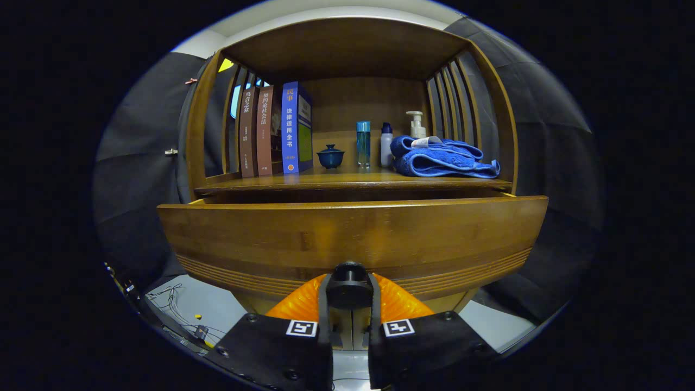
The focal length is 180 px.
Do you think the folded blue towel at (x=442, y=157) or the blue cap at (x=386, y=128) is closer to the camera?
the folded blue towel
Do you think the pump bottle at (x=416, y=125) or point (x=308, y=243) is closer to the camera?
point (x=308, y=243)
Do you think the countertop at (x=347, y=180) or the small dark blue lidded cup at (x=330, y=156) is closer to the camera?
the countertop
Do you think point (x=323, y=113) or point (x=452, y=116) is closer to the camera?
point (x=452, y=116)
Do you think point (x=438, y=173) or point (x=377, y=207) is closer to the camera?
point (x=377, y=207)
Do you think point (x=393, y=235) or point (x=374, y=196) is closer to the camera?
point (x=393, y=235)
